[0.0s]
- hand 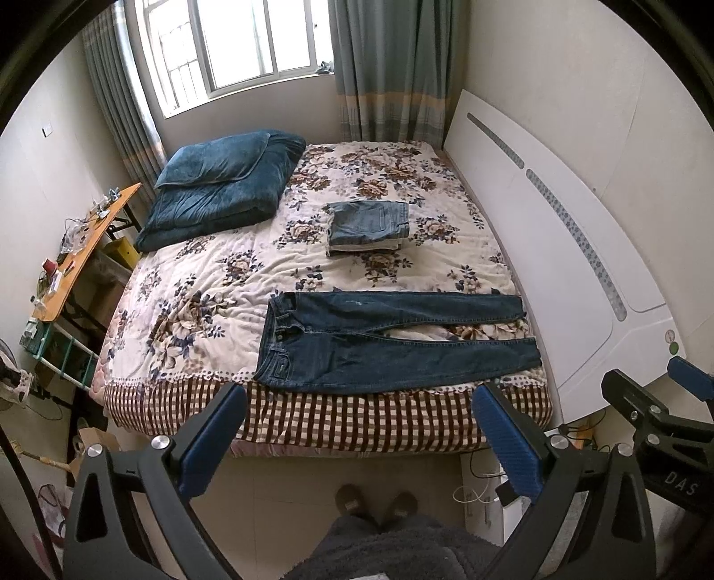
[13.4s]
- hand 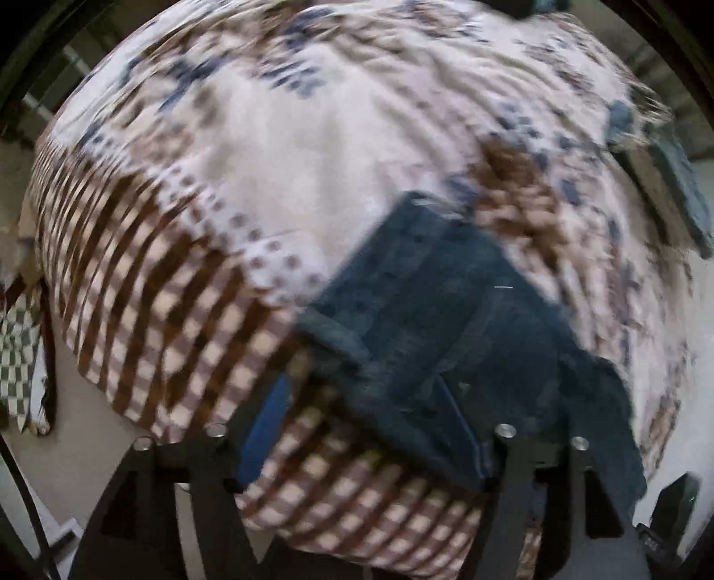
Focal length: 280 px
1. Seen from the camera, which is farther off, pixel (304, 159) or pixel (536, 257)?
Pixel (536, 257).
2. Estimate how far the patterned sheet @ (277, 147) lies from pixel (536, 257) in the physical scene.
27.6 centimetres.
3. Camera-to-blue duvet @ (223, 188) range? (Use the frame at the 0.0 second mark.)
114.7 centimetres.
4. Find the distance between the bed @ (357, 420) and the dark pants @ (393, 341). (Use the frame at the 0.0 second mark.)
25.4 centimetres.
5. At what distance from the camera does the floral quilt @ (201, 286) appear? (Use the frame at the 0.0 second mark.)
94.3 centimetres.
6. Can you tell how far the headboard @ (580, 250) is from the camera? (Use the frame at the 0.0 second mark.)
63.1 centimetres.
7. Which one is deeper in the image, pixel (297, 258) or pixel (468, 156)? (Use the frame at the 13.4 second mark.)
Pixel (468, 156).
